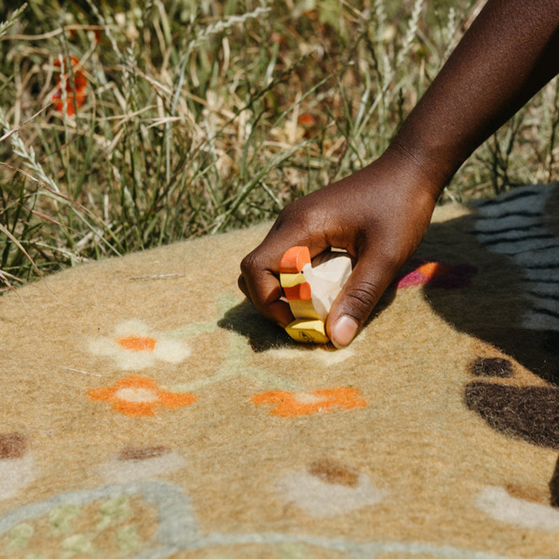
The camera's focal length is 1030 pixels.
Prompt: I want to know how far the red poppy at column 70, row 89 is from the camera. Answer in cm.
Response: Somewhere near 93.8 cm.

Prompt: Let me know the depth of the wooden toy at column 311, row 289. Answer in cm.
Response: Approximately 58.2 cm.

